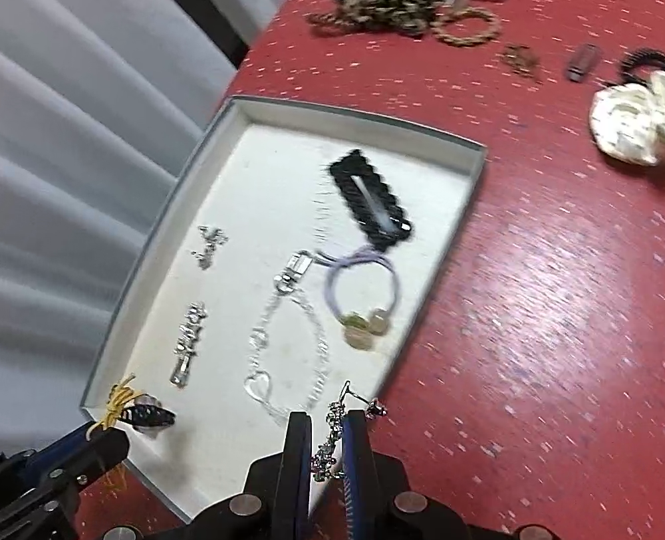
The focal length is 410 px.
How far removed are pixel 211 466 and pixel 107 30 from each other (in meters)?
0.48

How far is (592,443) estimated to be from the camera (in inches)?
7.11

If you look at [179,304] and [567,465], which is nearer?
[567,465]

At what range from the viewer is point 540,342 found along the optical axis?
210mm

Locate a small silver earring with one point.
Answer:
(334,439)

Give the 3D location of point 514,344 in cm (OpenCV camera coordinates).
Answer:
(10.4, 4.0, 21.5)

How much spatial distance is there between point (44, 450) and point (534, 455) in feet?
0.90

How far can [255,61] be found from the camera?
0.37m

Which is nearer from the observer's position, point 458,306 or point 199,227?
point 458,306

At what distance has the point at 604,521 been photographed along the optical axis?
161 millimetres

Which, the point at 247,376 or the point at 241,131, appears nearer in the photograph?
the point at 247,376

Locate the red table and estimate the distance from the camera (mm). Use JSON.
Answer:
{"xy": [632, 368], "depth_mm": 185}

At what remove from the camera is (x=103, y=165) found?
16.74 inches

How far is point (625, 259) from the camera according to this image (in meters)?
0.20

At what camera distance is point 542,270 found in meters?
0.22

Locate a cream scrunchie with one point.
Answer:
[656,124]

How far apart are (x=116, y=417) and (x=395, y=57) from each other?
13.25 inches

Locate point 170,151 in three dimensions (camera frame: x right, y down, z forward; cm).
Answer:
(-22.1, -16.9, 52.0)

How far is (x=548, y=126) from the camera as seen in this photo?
0.25 metres

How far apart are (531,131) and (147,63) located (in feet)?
1.50
